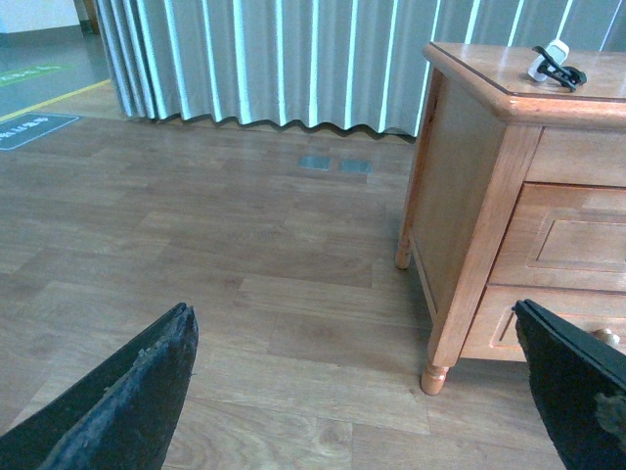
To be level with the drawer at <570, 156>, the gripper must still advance 32 centimetres.
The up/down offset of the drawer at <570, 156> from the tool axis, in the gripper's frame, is 6 centimetres down.
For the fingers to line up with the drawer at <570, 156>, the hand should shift 27 centimetres right.
